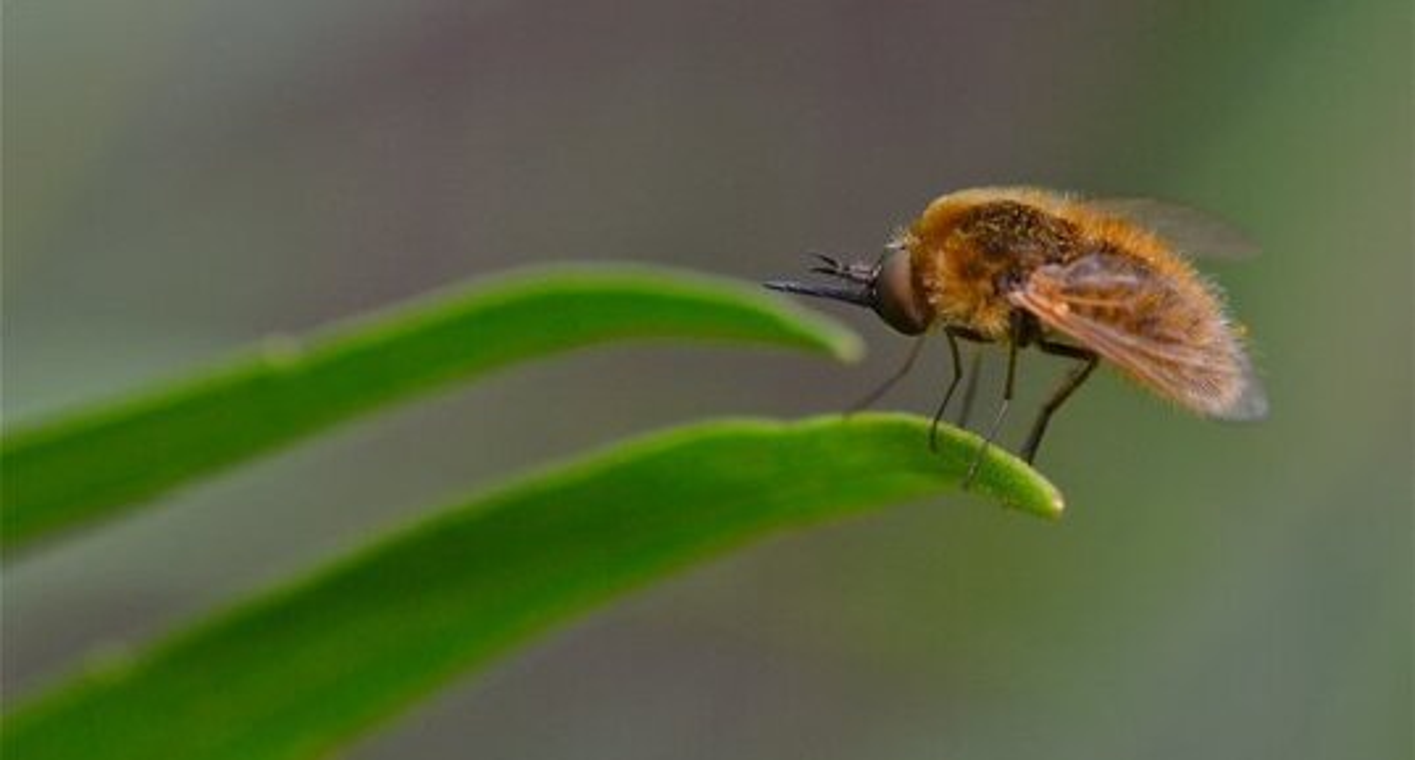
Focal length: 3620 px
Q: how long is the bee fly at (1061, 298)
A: 1.1 centimeters
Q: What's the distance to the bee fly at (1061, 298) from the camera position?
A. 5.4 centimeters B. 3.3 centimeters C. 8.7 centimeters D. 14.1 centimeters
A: C.
